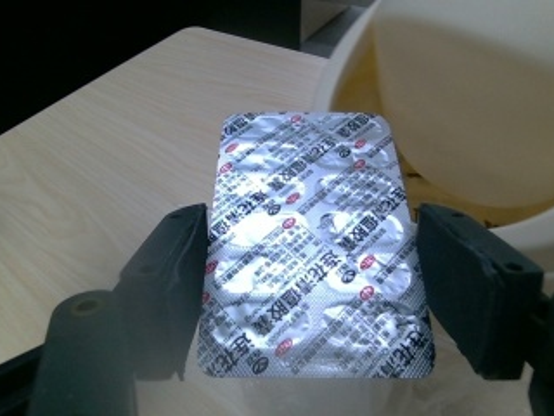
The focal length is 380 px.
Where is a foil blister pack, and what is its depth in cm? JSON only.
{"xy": [315, 312], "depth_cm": 8.4}
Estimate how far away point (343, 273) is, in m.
0.089
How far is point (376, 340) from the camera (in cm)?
8.1
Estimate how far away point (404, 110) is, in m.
0.164
